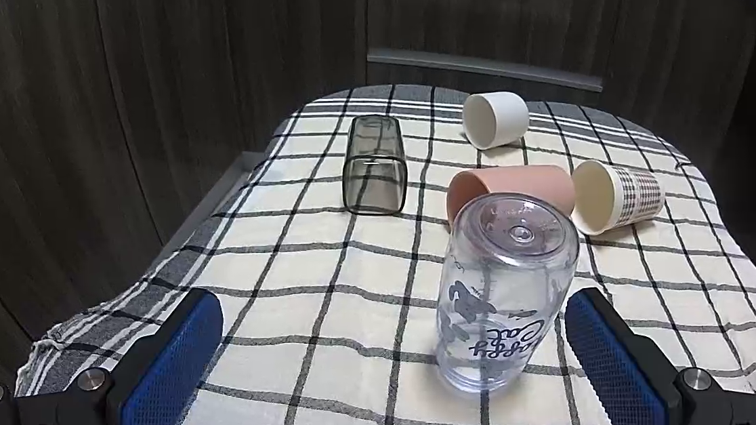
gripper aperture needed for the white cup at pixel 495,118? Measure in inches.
3.3
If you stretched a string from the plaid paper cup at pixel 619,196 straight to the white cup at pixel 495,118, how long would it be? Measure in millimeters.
171
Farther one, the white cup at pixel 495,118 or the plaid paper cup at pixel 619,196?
white cup
